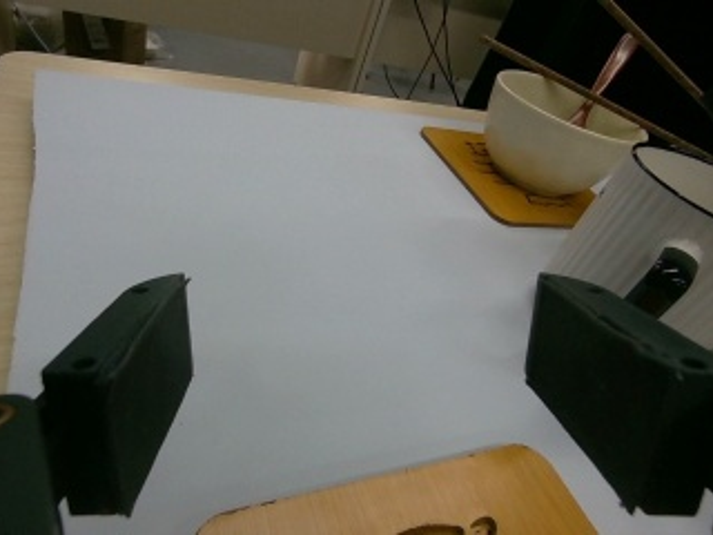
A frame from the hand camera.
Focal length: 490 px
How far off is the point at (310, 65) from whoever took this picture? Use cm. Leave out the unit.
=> 208.8
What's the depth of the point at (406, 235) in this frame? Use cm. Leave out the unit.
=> 30.5
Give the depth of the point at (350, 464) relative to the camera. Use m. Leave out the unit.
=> 0.177
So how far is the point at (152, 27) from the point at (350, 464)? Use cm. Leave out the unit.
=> 251.2
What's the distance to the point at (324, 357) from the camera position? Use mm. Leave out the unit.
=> 211
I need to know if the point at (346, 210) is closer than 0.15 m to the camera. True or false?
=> False.
